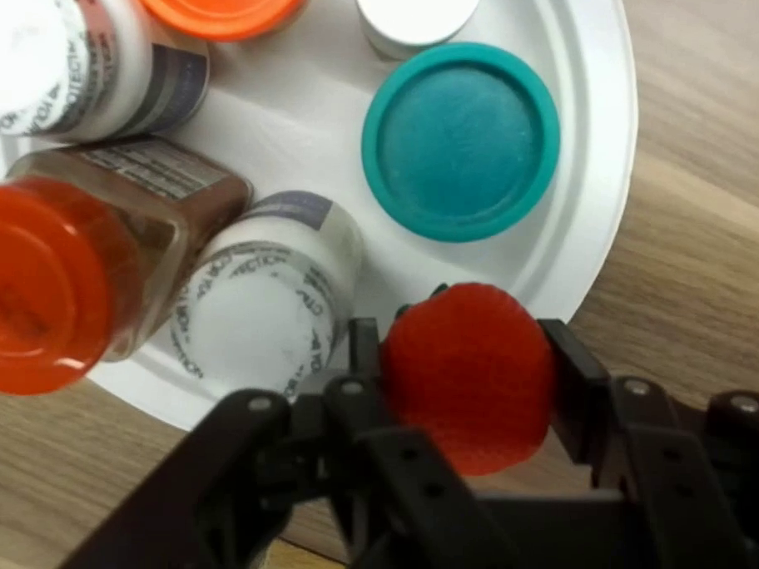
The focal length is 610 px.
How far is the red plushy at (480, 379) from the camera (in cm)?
14.3
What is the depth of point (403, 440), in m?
0.100
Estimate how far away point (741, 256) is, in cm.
21.4
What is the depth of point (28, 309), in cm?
12.3
